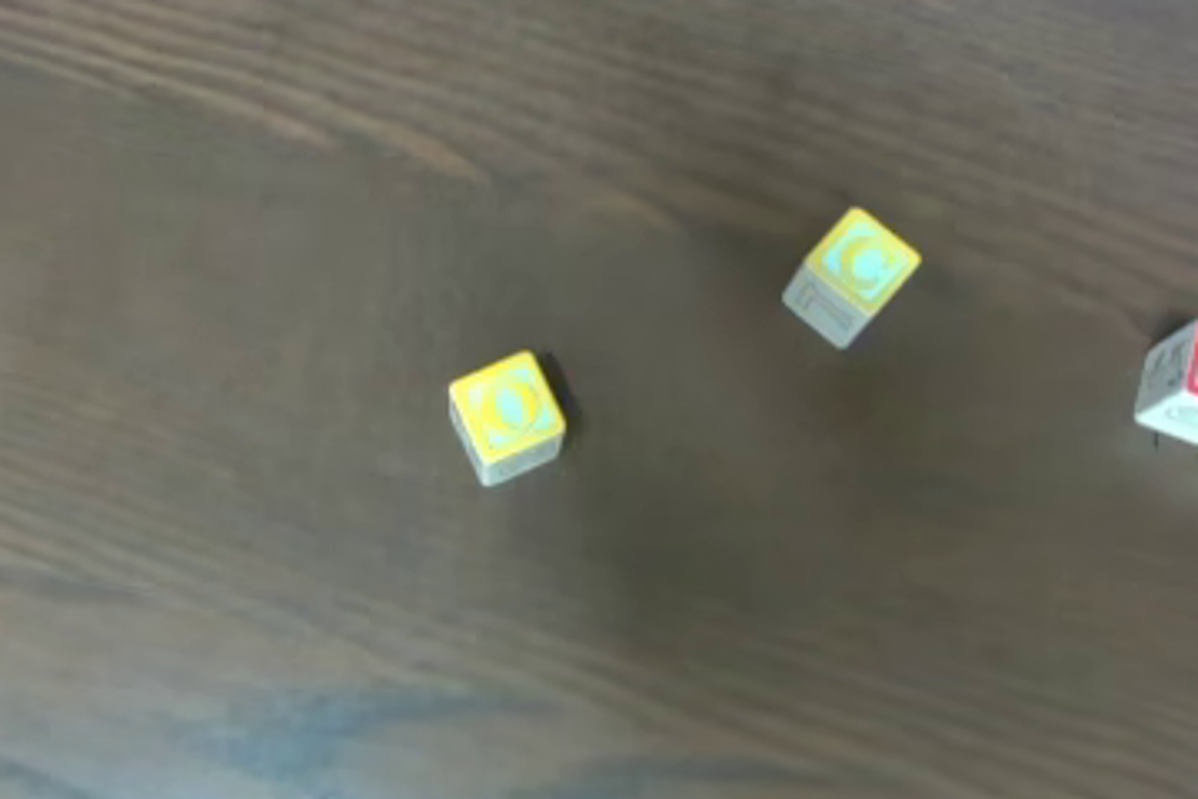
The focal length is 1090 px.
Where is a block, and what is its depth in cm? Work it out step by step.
Pixel: (863, 261)
Edges: (809, 325), (888, 230)
Span in pixels = √((888 - 809)² + (325 - 230)²) = 124 px
True span ≈ 4.0 cm
Depth = focal length · true span / span in pixels = 1090 · 4.0 / 124 = 35.2 cm
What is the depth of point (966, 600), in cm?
36.9
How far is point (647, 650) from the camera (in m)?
0.36
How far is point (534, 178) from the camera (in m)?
0.40
